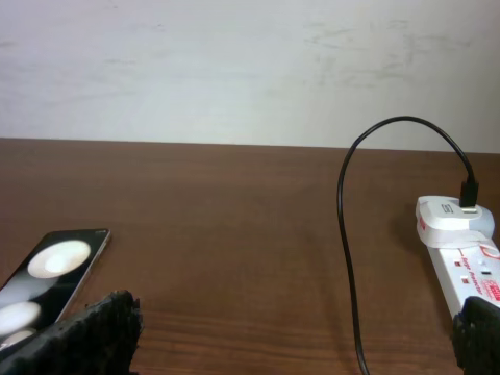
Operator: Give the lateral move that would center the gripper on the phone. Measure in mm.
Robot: 244 millimetres left
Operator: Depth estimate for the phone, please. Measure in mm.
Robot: ~300 millimetres
